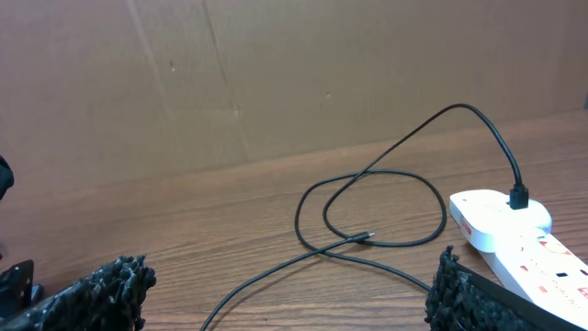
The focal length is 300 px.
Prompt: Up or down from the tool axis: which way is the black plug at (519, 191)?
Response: down

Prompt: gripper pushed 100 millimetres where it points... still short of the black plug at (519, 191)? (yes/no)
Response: yes

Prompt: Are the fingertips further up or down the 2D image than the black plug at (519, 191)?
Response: down

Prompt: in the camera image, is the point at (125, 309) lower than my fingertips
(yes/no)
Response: yes

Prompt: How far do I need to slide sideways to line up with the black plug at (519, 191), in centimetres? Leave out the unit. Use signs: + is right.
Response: 20.9

